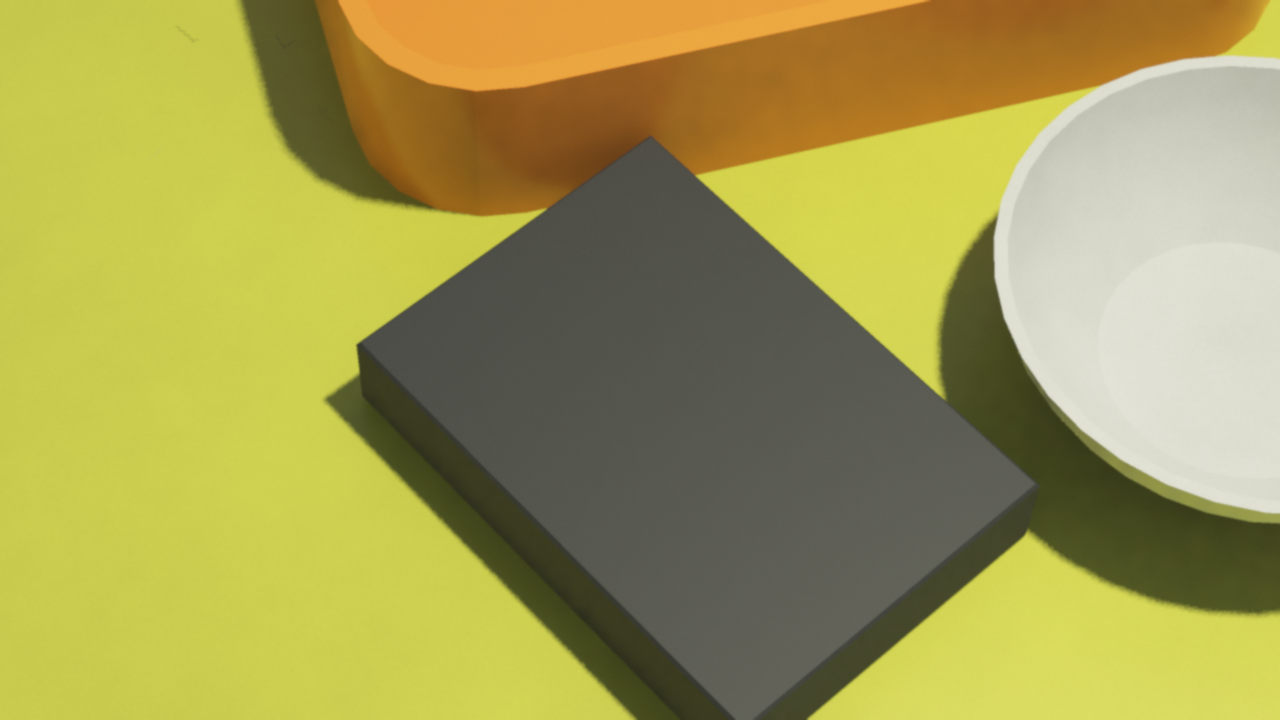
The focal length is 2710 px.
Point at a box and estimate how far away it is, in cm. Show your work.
Pixel: (695, 444)
Endpoints: (503, 240), (898, 641)
Span in pixels = √((898 − 503)² + (641 − 240)²) = 563 px
Physical span ≈ 12.8 cm
Distance from the camera = focal length × physical span ÷ span in pixels = 2710 × 12.8 ÷ 563 = 61.6 cm
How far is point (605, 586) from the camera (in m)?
0.575
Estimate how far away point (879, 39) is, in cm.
63.7
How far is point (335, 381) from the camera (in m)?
0.628
